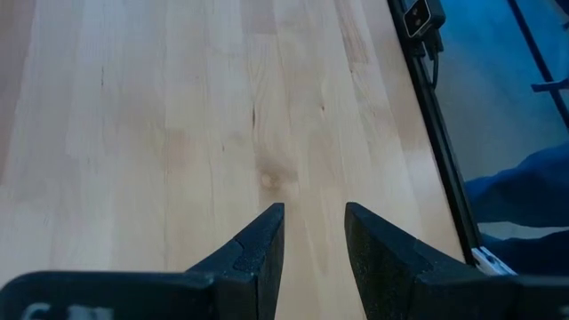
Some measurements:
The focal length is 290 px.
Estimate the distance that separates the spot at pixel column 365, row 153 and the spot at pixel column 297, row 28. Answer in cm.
20.2 cm.
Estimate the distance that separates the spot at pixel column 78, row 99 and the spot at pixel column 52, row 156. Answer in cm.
6.8 cm.
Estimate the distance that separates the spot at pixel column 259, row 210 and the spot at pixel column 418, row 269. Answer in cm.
25.7 cm.
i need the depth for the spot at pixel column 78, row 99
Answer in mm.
307 mm.
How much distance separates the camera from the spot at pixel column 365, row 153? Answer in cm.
36.0 cm.
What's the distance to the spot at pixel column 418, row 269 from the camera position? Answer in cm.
5.9 cm.
